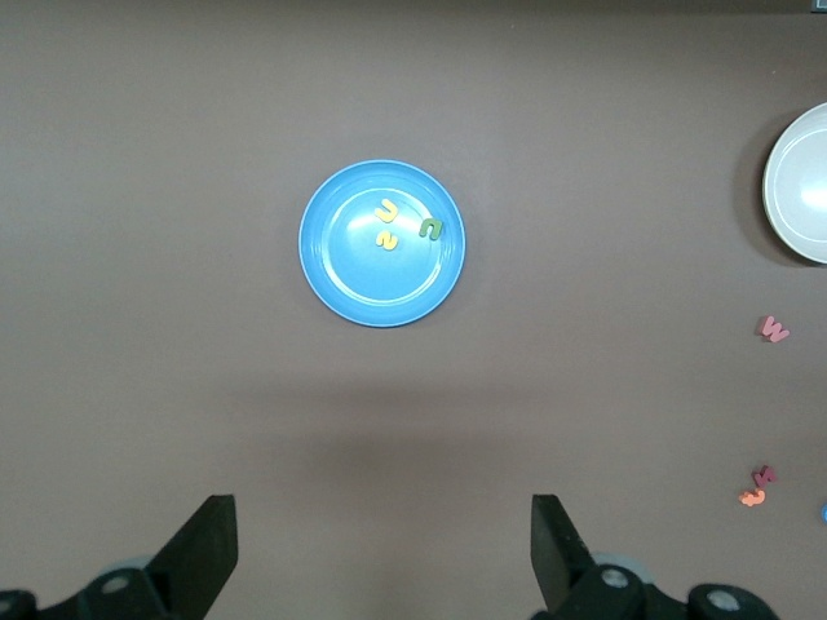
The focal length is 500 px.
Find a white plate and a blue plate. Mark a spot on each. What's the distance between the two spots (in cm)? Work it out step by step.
White plate: at (796, 164), depth ≈ 61.6 cm
Blue plate: at (380, 231), depth ≈ 61.3 cm
Gap across the image ≈ 52.3 cm
Depth gap = 61.6 - 61.3 = 0.3 cm
Total distance = √(gap across the image² + depth gap²) = √(52.3² + 0.3²) = 52.3 cm
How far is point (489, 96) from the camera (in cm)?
60.7
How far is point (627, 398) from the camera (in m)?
0.646
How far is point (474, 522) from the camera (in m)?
0.655
